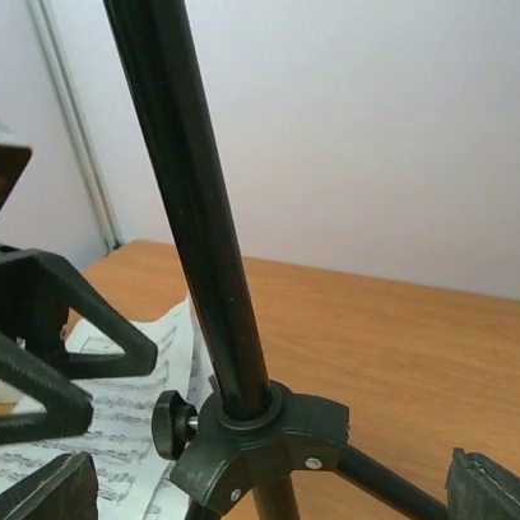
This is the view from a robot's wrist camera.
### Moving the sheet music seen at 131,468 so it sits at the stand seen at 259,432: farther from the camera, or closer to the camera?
closer

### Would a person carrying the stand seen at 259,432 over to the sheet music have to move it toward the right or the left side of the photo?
left

